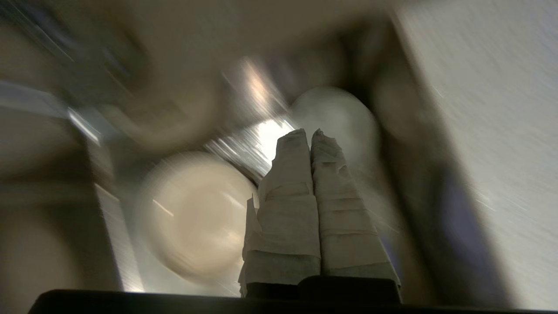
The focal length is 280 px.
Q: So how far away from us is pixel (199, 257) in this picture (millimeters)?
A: The camera is 458 millimeters from pixel (199, 257).
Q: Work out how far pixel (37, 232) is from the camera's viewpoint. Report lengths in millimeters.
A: It's 381 millimeters away.
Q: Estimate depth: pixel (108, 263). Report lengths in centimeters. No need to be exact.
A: Depth: 48 centimeters.
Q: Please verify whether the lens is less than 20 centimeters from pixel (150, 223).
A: No
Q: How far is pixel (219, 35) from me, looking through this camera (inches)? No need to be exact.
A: Pixel (219, 35) sits about 11 inches away.
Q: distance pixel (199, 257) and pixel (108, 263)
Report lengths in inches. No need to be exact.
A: That's roughly 7 inches.
